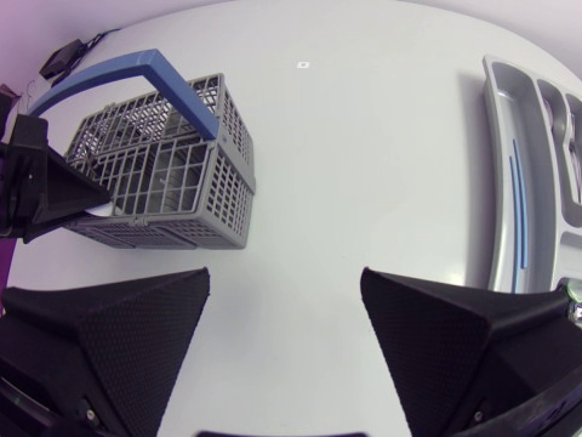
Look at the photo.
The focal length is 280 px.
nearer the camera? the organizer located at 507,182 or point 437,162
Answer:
organizer located at 507,182
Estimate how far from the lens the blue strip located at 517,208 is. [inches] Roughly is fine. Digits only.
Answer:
10
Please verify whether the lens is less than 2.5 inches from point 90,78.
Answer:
no
